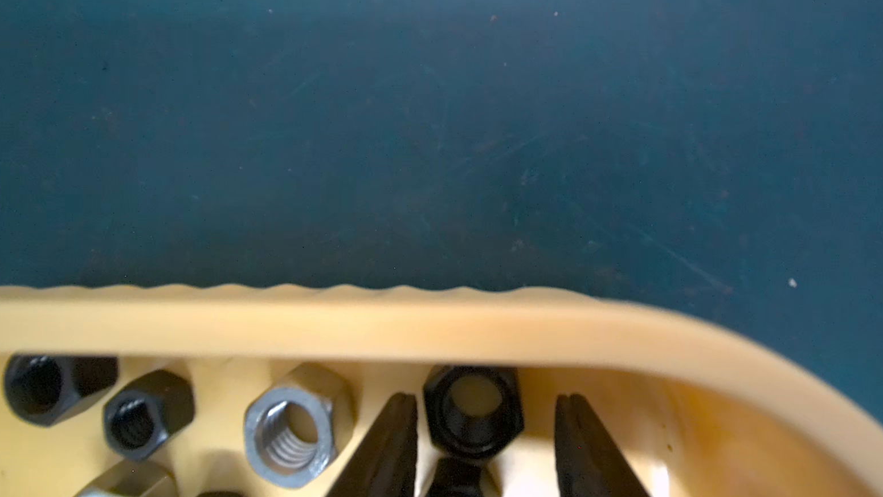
**Question:** What's the camera depth reading for the black nut at (x=471, y=414)?
**Answer:** 100 millimeters.

**Question:** How far sideways must you move the gripper to be aligned with the black nut at (x=471, y=414)?
**Answer:** 2 millimeters left.

